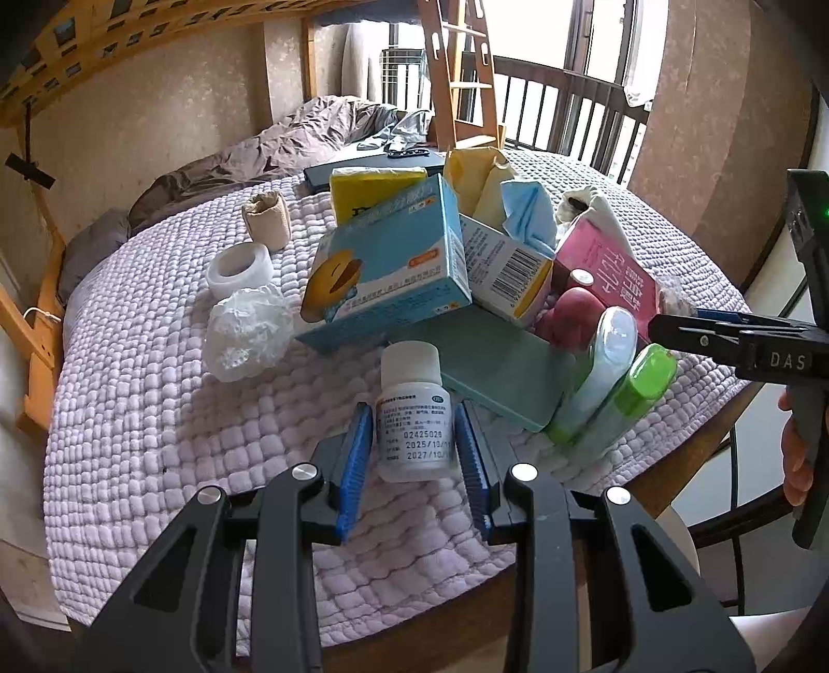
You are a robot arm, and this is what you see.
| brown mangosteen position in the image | No brown mangosteen visible. |
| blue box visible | Yes. |
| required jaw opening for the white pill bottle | 3 centimetres. |
